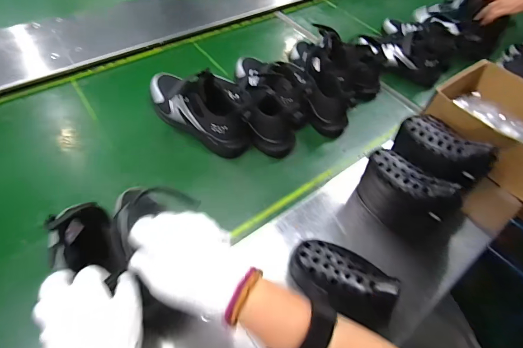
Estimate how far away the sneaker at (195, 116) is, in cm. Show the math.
Edges: (152, 77), (251, 143)
Actual size parallel to the image plane ≈ 24.6 cm
Size in the image = sqrt((251 - 152)^2 + (143 - 77)^2) = 119 px
Focal length ≈ 320 px
Depth = focal length * actual size / size in the image = 320 * 24.6 / 119 = 66.2 cm
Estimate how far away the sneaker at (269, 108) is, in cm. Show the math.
Edges: (252, 58), (279, 158)
Actual size parallel to the image plane ≈ 23.0 cm
Size in the image = sqrt((279 - 252)^2 + (158 - 58)^2) = 104 px
Depth = focal length * actual size / size in the image = 320 * 23.0 / 104 = 70.8 cm
